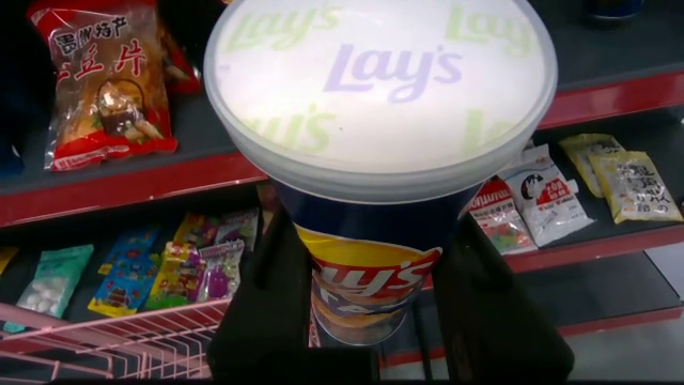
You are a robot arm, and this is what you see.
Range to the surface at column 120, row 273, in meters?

Depth: 0.795 m.

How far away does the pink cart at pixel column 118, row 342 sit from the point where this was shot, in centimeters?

Around 57.9 cm.

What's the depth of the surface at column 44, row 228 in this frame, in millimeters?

Close to 922 mm.

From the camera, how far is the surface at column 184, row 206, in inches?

The surface at column 184, row 206 sits about 35.5 in away.

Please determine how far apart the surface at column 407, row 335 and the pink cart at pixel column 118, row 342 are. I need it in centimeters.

Somewhere around 74.1 cm.

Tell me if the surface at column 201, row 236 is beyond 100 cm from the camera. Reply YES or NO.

NO

